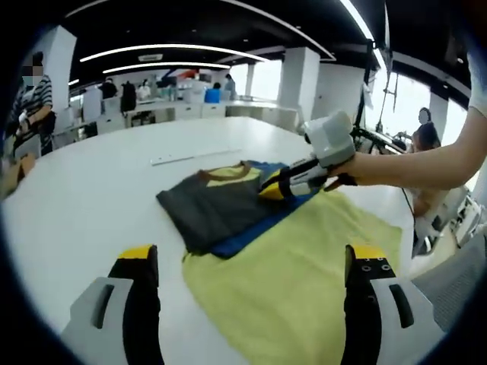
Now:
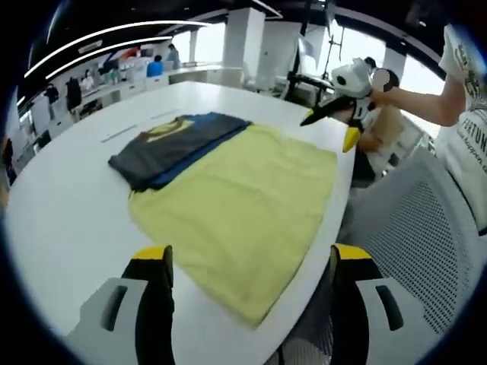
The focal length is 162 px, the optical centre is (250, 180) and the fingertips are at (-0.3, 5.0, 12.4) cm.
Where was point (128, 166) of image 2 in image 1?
[184, 215]
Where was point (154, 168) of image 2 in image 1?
[218, 228]
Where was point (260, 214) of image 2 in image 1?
[336, 305]
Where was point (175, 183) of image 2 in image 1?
[245, 254]
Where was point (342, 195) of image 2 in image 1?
[403, 279]
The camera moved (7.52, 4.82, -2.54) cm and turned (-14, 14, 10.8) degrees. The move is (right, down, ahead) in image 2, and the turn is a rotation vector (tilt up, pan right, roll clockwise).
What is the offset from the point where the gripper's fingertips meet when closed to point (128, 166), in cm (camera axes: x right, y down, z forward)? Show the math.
Match in image 1: (184, 215)
Lens distortion: too large to triangulate
Depth by eye ≈ 24.1 cm
Right of the camera ≈ -22.8 cm
Down from the camera ≈ -2.5 cm
From the fingertips = (right, down, depth) - fingertips = (-22.8, -2.5, 24.1) - (-0.3, 5.0, 12.4) = (-22.5, -7.5, 11.7) cm
Would the fingertips close on that exact spot? no
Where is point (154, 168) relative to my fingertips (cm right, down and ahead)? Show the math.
Match in image 1: (218, 228)
Lens distortion: too large to triangulate
Depth by eye ≈ 24.6 cm
Right of the camera ≈ -16.8 cm
Down from the camera ≈ -2.1 cm
From the fingertips = (right, down, depth) - fingertips = (-16.8, -2.1, 24.6) - (-0.3, 5.0, 12.4) = (-16.5, -7.1, 12.2) cm
Would the fingertips close on that exact spot? no
